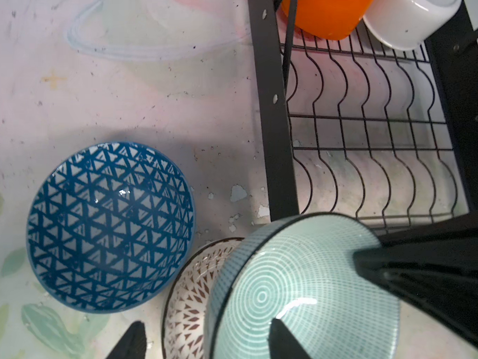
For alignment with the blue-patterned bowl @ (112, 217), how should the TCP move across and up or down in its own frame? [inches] left by 3.4 inches; down by 1.2 inches
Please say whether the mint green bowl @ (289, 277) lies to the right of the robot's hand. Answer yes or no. yes
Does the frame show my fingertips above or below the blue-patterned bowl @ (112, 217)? below
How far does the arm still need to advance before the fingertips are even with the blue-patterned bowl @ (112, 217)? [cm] approx. 11.8 centimeters
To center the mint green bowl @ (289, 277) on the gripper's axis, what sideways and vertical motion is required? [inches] right by 2.0 inches; down by 0.8 inches
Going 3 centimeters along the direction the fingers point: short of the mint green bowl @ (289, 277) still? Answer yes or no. yes
